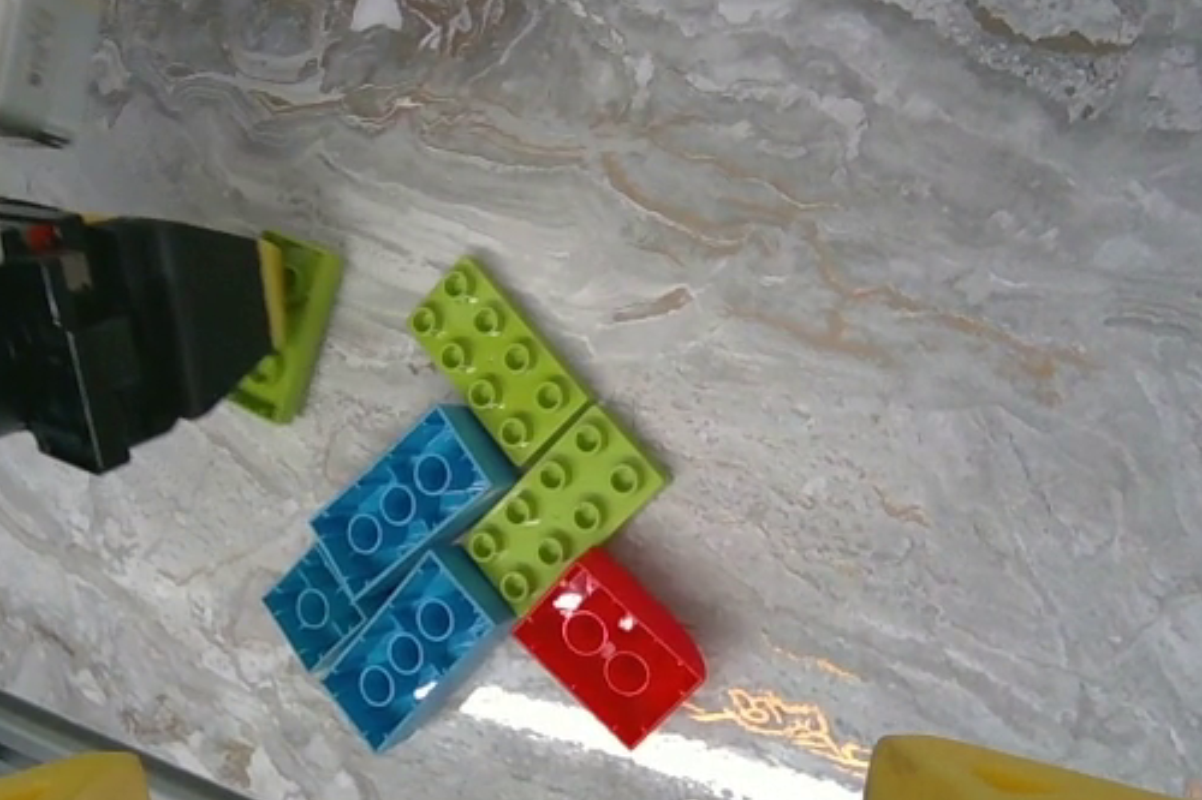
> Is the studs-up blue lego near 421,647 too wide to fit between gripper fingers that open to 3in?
No.
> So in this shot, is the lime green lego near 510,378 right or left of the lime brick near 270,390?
right
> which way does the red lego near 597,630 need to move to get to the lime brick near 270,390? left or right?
left
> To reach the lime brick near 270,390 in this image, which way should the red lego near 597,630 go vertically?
up
